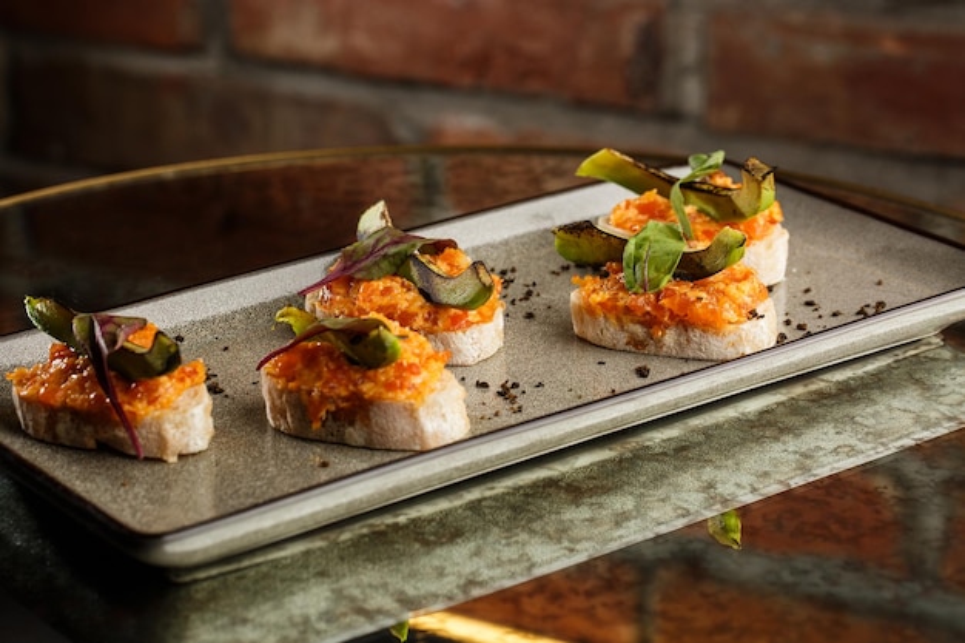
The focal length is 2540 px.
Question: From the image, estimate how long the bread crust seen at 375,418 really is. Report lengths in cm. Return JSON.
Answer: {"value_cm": 6.0}

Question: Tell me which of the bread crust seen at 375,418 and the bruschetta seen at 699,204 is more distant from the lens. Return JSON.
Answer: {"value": "bruschetta"}

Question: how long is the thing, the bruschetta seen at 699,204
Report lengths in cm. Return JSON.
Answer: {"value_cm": 7.8}

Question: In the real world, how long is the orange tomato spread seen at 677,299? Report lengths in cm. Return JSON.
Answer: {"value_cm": 6.0}

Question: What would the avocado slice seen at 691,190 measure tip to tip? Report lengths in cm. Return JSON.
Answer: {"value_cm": 7.0}

